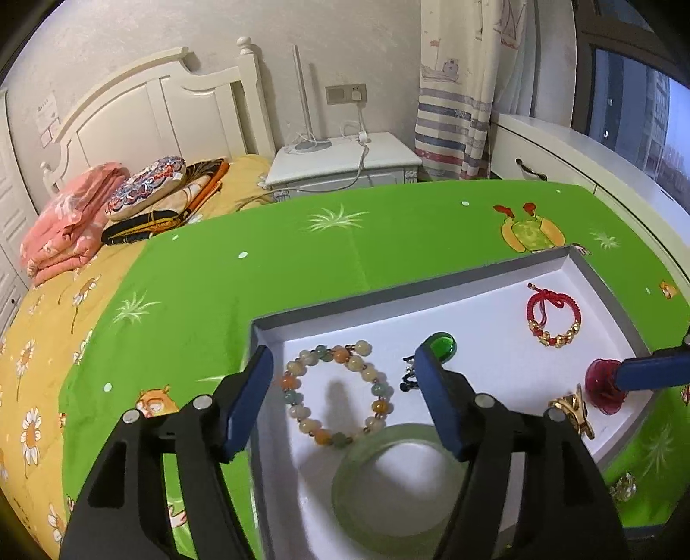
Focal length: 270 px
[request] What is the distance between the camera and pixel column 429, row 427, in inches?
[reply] 4.8
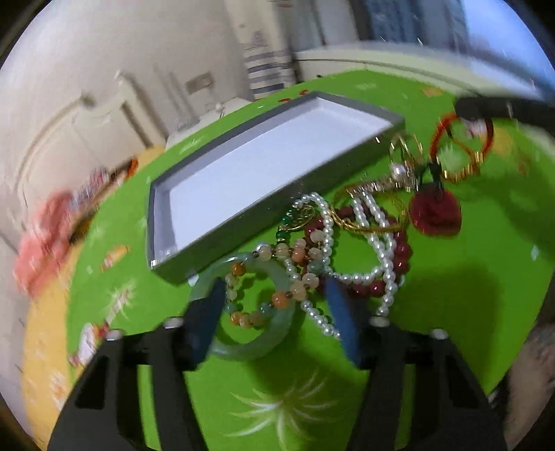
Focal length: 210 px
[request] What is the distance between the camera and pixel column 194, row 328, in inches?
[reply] 2.8
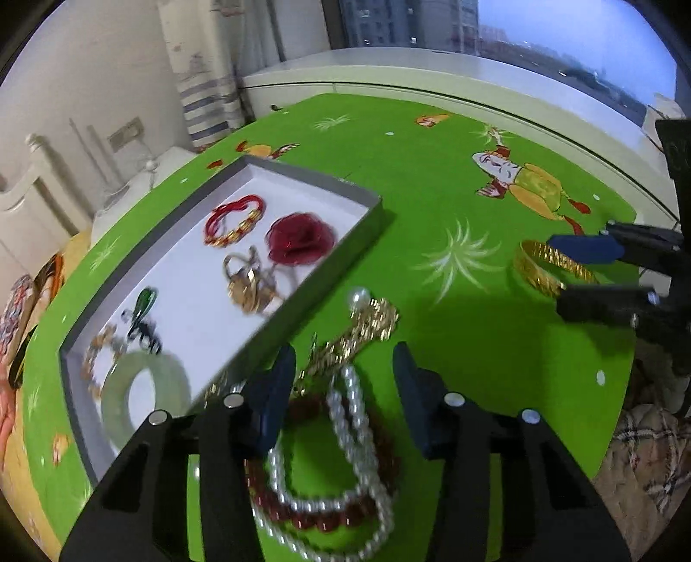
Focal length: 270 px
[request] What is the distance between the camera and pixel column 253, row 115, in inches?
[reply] 27.9
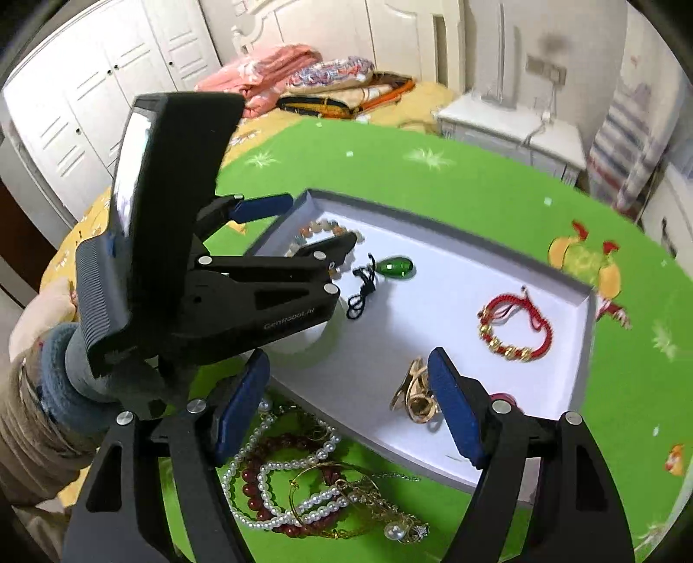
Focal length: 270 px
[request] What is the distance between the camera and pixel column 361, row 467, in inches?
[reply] 5.9
